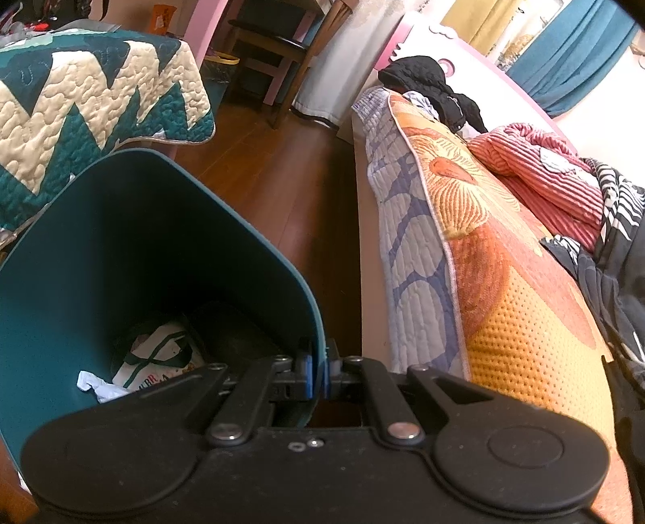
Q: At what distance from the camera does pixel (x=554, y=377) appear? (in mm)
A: Approx. 134mm
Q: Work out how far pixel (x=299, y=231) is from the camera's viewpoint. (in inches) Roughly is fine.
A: Approx. 32in
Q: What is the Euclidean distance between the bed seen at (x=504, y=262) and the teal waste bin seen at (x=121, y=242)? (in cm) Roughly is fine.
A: Approx. 31cm
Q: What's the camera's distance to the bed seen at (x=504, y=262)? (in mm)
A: Approx. 213mm
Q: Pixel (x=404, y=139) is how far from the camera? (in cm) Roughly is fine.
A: Approx. 53cm
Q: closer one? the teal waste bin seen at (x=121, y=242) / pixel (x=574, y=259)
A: The teal waste bin seen at (x=121, y=242)
